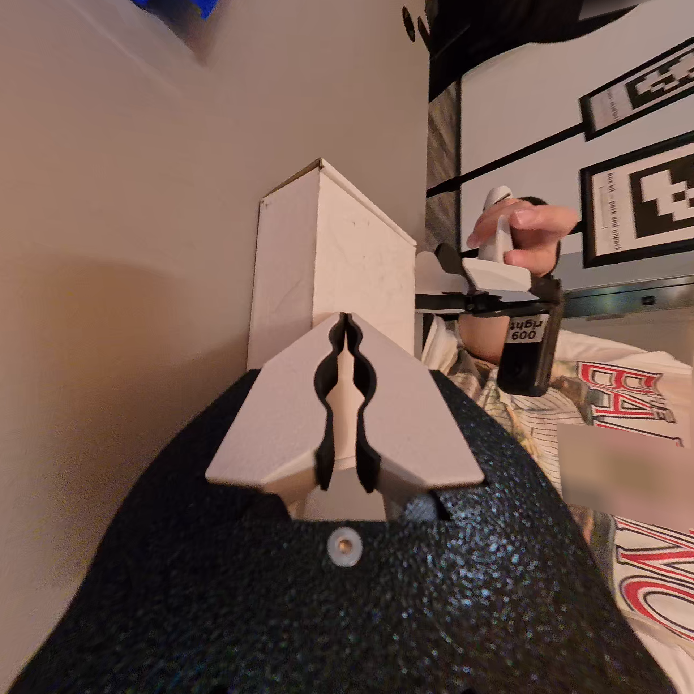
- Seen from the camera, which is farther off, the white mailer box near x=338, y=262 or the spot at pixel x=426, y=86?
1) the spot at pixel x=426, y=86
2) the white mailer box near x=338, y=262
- 1
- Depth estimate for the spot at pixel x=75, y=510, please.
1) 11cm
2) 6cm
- 1
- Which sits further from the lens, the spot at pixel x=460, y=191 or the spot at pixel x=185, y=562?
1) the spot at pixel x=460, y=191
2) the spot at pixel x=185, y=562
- 1
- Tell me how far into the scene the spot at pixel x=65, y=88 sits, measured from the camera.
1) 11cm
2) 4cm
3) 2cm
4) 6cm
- 1
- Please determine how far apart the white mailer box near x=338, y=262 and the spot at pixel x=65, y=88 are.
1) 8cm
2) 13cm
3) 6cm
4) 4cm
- 2
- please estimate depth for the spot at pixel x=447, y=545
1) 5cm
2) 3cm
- 1
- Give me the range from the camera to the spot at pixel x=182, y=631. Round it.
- 4cm
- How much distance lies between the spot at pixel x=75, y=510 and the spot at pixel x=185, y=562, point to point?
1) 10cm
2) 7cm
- 1
